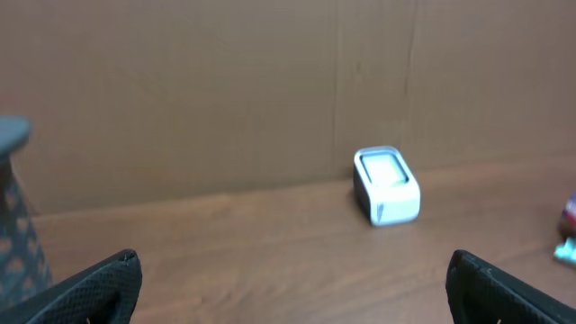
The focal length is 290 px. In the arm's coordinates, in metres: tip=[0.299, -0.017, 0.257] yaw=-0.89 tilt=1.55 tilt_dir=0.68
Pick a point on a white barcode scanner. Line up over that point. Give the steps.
White barcode scanner: at (387, 189)
Spot straight below the gripper: below the picture
Gap right in the picture ≈ 0.155 m
Gap up in the picture ≈ 0.350 m
Picture right, in the arm's axes = (cos(yaw), sin(yaw)) = (cos(-0.89), sin(-0.89)) = (0.629, -0.777)
Picture up, in the arm's axes = (-sin(yaw), cos(yaw)) = (0.777, 0.629)
Move = gap right × picture right + gap up × picture up = 0.155 × (0.629, -0.777) + 0.350 × (0.777, 0.629) = (0.369, 0.100) m
Target = tip + move = (0.299, -0.017) + (0.369, 0.100) = (0.668, 0.083) m
Length of the move = √(0.369² + 0.100²) = 0.382 m
Already lined up (within 0.02 m)? 0.382 ≥ 0.02, so no
